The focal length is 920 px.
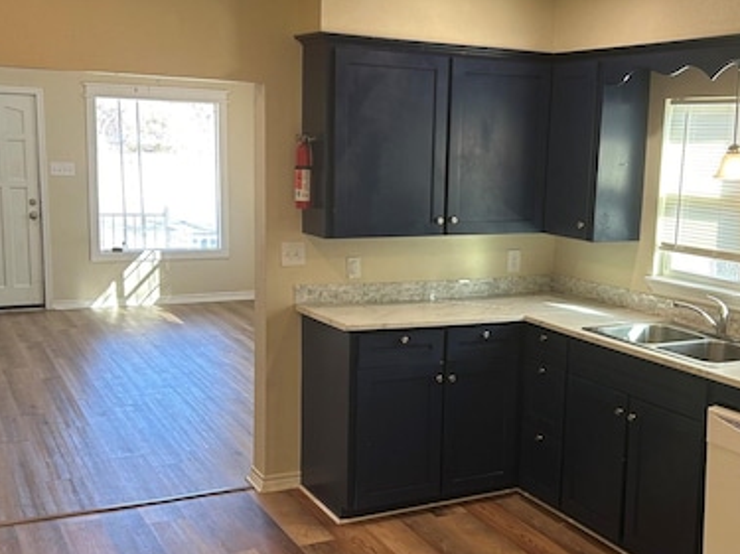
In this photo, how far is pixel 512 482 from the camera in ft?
14.7

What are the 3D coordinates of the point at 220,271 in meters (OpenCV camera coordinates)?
(-1.58, -0.06, 9.86)

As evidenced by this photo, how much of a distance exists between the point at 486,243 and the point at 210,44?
171 centimetres

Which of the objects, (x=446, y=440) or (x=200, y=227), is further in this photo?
(x=200, y=227)

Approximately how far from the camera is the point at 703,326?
4007mm

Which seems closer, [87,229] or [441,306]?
[441,306]

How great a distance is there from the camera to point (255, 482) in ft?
15.0

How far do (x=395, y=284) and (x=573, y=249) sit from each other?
1.01 m

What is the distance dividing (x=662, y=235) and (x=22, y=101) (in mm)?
6617

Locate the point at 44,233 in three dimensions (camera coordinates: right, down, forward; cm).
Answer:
(-311, -41, 906)

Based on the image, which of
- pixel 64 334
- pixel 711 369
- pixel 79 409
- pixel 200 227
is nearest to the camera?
pixel 711 369

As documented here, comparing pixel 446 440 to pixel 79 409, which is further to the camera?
pixel 79 409

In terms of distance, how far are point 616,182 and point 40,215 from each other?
6374 mm

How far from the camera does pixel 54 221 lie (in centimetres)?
906

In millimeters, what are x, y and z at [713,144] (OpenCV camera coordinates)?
(1551, -598, 4039)

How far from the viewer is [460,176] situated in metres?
4.41

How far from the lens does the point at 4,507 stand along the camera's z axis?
4328mm

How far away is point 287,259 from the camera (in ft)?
14.5

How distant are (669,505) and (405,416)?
49.0 inches

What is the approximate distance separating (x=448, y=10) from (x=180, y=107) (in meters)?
5.67

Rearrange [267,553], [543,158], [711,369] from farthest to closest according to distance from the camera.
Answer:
[543,158] > [267,553] > [711,369]

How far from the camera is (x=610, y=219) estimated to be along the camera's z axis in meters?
4.35

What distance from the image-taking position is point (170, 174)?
9.55 metres
